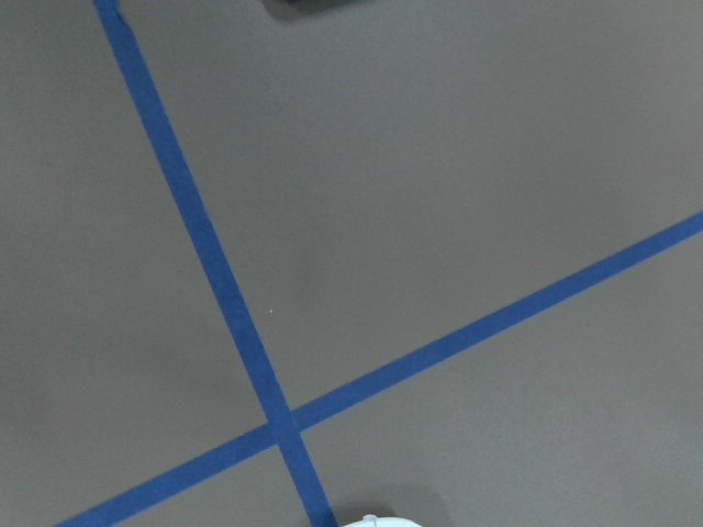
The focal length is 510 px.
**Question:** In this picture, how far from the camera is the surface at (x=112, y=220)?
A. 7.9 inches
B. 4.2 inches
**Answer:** A

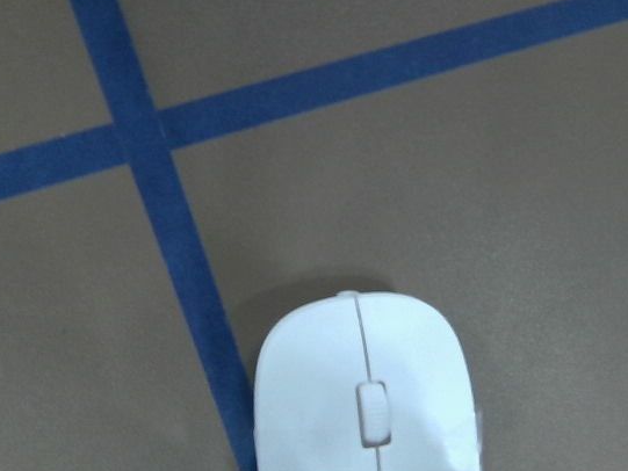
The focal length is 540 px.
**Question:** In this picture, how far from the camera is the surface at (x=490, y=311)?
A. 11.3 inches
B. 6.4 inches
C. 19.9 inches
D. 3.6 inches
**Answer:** B

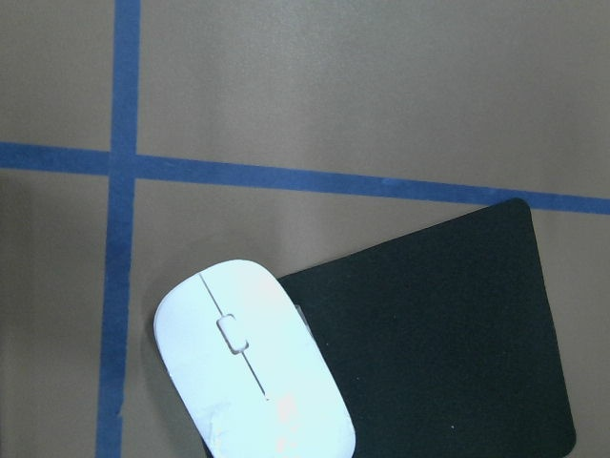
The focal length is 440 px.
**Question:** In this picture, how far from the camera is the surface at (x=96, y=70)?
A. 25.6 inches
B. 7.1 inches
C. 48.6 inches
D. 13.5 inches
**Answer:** B

